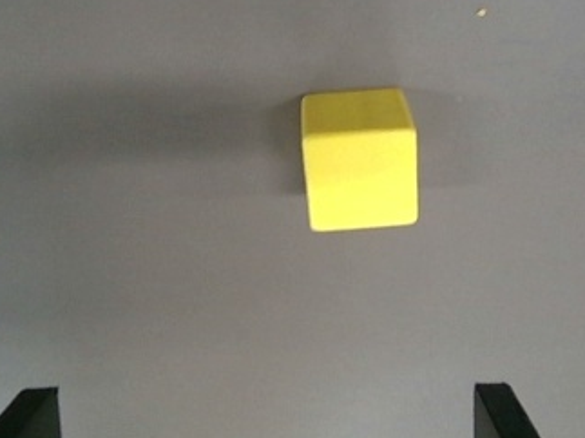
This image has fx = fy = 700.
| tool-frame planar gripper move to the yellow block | Right 32 mm; up 44 mm. |
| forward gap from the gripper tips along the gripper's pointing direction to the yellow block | 143 mm. |
